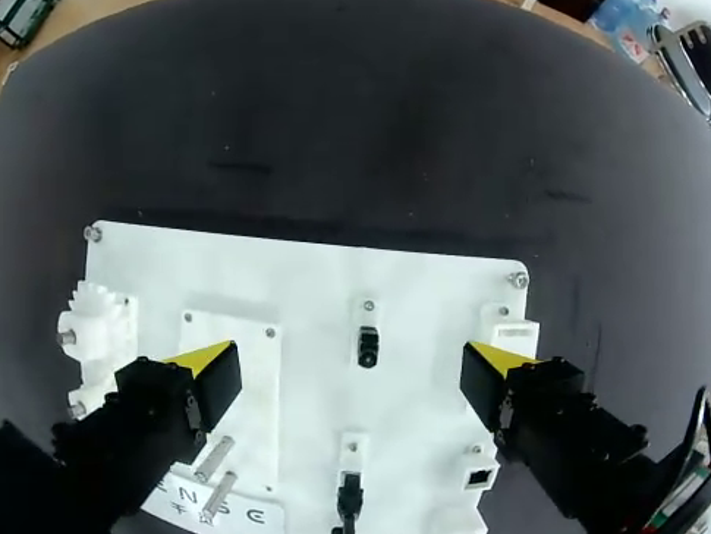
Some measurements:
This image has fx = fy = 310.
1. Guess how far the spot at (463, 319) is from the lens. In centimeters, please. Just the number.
16.3
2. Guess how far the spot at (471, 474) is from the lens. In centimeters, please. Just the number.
14.7
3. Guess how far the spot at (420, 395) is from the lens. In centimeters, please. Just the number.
16.3
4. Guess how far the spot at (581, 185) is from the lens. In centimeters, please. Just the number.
17.3
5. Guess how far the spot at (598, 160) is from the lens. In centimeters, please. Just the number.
17.4
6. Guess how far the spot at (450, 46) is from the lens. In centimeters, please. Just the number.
17.3
